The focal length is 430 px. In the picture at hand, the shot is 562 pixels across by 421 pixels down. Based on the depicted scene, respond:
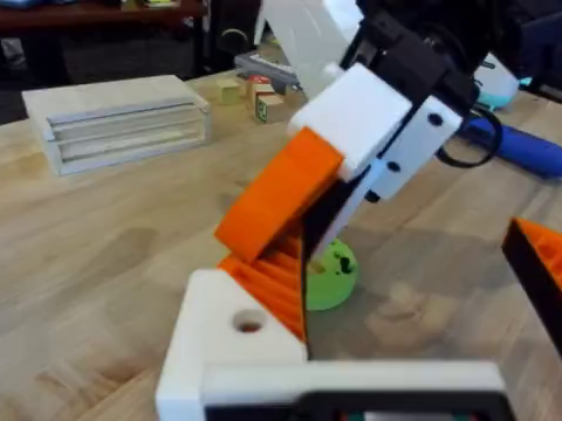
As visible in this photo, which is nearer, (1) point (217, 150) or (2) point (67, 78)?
(1) point (217, 150)

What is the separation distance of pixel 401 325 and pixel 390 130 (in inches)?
9.23

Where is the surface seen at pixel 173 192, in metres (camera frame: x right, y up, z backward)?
(-0.116, 0.020, -0.471)

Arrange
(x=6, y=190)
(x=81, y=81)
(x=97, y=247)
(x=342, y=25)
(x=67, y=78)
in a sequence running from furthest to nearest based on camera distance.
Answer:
1. (x=81, y=81)
2. (x=67, y=78)
3. (x=6, y=190)
4. (x=97, y=247)
5. (x=342, y=25)

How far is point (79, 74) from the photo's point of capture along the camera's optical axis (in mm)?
2785

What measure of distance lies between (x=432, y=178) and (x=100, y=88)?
0.433m

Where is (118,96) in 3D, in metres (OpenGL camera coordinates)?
(-0.193, 0.136, -0.523)

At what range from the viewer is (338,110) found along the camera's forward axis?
0.163 metres

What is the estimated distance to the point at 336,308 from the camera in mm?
361

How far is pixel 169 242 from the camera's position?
16.06 inches

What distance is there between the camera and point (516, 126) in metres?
0.715

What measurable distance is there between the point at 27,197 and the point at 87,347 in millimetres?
206

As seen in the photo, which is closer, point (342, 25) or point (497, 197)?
point (342, 25)

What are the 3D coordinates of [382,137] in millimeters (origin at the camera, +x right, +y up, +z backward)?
(39, 28, -160)

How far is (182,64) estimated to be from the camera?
310.5 centimetres

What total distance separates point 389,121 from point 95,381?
258 mm

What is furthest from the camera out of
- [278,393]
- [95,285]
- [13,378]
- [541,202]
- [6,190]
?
[541,202]

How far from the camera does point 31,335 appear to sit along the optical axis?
1.045ft

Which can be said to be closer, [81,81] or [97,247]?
[97,247]

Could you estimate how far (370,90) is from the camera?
6.86 inches

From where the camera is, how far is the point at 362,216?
1.533 ft

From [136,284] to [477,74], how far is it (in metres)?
0.672

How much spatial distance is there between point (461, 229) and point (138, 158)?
15.07 inches
